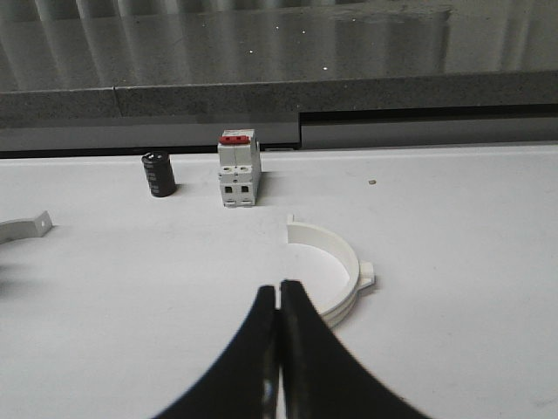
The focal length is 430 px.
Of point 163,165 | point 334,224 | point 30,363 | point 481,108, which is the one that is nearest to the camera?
point 30,363

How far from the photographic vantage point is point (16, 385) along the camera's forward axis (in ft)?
0.96

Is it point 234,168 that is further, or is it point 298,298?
point 234,168

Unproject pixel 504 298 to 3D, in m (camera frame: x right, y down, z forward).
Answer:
(0.173, 0.075, 0.328)

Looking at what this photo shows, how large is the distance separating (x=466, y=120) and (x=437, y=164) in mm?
79

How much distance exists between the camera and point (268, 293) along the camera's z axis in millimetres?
107

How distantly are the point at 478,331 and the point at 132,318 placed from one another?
256 mm

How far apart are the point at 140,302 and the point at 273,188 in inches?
7.97

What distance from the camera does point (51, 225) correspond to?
1.502 ft

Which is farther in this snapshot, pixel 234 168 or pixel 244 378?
pixel 234 168

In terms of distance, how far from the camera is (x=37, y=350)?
31.7 centimetres

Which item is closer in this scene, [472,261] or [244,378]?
[244,378]

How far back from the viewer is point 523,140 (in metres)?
0.55

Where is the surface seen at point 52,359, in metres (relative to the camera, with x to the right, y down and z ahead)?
(-0.160, 0.114, 0.310)

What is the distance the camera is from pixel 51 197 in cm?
51.1

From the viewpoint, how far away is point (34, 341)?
0.33 m

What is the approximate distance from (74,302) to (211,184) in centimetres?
20.4

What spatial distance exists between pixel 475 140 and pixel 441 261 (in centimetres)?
25.4

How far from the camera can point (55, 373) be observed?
300mm

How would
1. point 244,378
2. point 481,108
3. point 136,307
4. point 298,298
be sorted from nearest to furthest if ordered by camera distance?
point 244,378, point 298,298, point 136,307, point 481,108

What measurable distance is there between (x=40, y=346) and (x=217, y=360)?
30.6 cm

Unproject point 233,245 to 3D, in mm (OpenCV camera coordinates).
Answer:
(-41, 44, 408)

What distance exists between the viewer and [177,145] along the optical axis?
590mm
